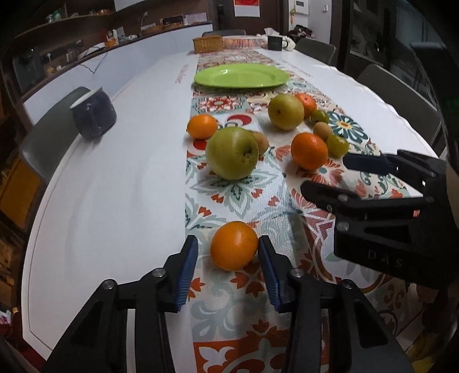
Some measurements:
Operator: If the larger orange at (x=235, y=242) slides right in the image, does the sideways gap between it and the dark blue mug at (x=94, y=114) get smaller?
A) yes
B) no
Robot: B
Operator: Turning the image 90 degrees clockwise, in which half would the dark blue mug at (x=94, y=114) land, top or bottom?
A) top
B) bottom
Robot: A
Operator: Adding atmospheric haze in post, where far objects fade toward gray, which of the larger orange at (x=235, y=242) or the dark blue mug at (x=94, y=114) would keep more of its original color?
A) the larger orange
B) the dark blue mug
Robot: A
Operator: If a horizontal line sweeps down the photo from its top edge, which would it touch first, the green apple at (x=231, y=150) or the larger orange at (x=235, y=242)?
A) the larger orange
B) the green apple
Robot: B
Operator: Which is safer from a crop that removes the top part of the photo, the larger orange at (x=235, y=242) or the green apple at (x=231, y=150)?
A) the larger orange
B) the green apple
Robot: A
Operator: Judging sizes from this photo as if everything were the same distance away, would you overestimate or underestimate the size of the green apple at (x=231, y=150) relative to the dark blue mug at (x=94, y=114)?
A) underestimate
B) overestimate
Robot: B
